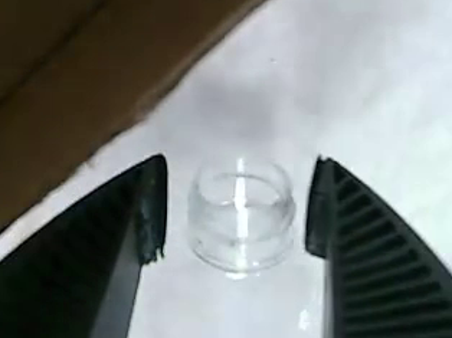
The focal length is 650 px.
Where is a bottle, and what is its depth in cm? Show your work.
Position in the image: (235, 327)
Endpoints: (159, 309), (313, 309)
Size in pixels = 313 - 159 = 154 px
True size ≈ 3.5 cm
Depth = focal length · true size / size in pixels = 650 · 3.5 / 154 = 14.8 cm
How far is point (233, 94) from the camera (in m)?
0.13
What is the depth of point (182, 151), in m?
0.13
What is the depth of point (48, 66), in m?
0.12
